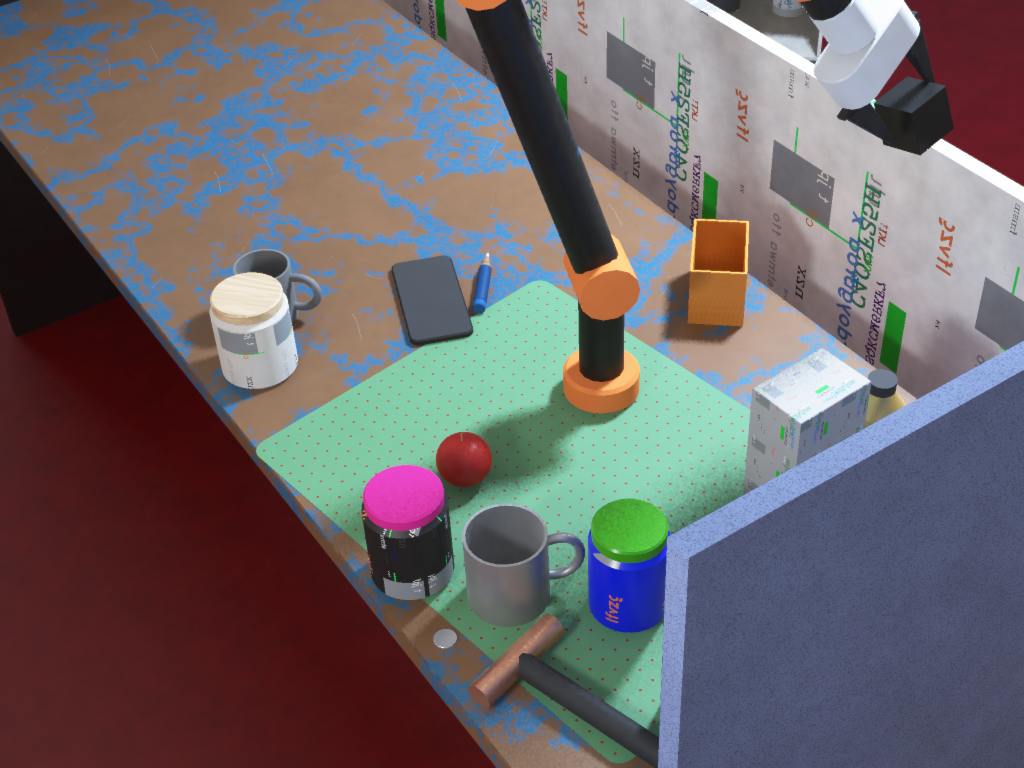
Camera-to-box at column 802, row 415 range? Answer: Approximately 147 cm.
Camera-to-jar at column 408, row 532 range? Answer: Approximately 145 cm.
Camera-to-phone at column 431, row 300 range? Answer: Approximately 187 cm.
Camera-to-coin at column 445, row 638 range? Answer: Approximately 148 cm.
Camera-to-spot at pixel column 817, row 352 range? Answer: Approximately 154 cm.
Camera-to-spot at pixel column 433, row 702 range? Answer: Approximately 221 cm.
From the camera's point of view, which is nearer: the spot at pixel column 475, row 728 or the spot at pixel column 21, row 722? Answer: I'd say the spot at pixel column 475, row 728.
